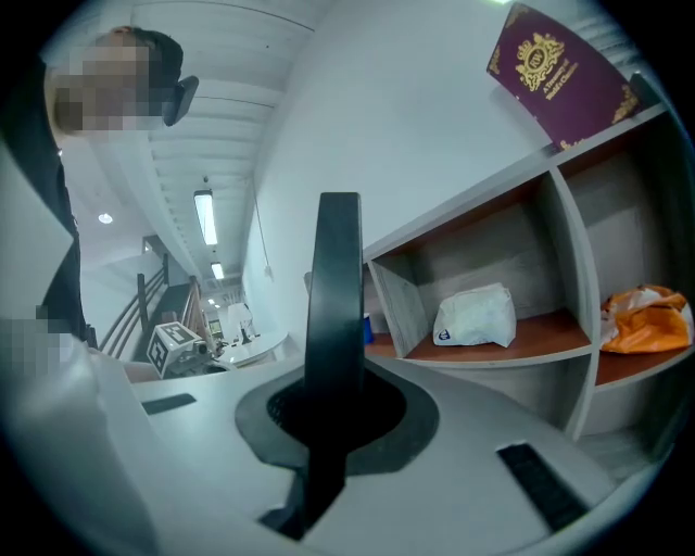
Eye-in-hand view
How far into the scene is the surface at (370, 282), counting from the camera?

50.7 cm

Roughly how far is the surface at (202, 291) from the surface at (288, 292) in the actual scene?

415.6 cm

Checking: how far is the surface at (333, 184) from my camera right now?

56.9 cm

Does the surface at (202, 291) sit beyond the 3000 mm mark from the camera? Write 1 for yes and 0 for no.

1

